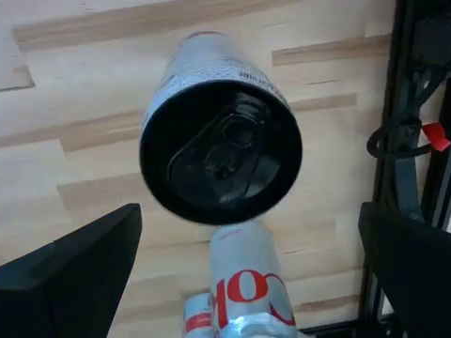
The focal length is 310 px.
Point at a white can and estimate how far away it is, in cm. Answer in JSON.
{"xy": [252, 305], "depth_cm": 22.7}
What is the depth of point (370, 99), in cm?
26.8
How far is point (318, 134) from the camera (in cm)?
28.2
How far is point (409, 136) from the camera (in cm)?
25.7
